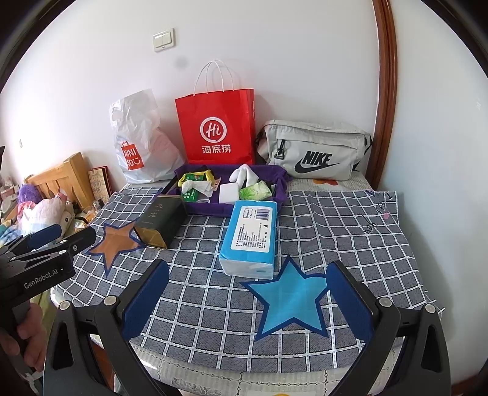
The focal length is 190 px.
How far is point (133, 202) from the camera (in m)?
0.527
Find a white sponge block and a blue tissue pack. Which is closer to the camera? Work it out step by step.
White sponge block: at (229, 191), depth ~ 48.0 cm
Blue tissue pack: at (246, 255), depth ~ 29.6 cm
Comparison: 29.6 < 48.0
Closer: blue tissue pack
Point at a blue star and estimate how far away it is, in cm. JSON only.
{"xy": [292, 297], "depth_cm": 28.1}
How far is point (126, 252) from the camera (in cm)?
37.0
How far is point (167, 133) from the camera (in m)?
0.665
